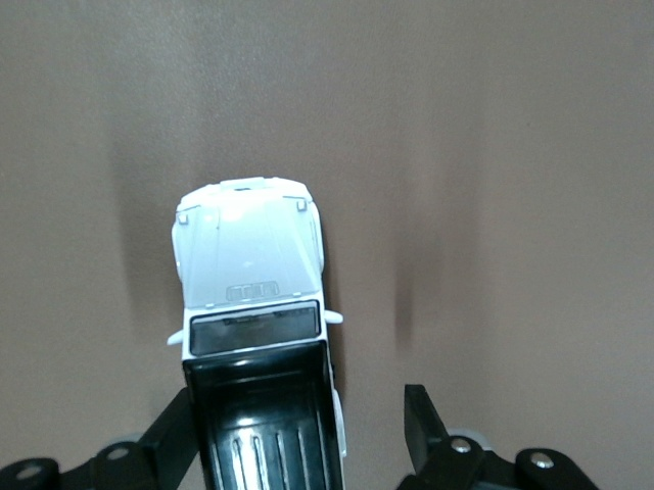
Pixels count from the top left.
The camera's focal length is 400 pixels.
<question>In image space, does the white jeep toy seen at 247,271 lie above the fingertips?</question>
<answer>yes</answer>
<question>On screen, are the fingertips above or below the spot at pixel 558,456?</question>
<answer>above</answer>
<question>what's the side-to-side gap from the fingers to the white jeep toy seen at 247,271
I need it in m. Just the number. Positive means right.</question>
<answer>-0.016</answer>
